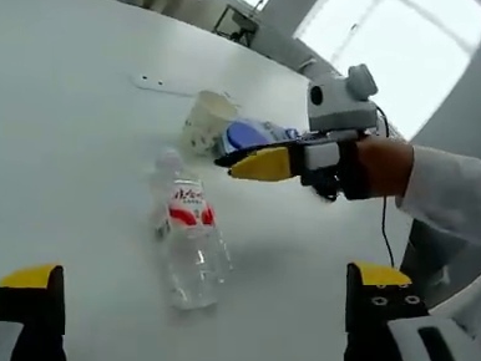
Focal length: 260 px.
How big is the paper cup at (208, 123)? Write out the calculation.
Physical size ≈ 9.8 cm
Opposite edges: (195, 152), (222, 94)
Size in pixels = √((222 - 195)² + (152 - 94)²) = 64 px
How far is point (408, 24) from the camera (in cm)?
173.8
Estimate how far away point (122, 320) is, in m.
0.179
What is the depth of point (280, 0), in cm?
278.4
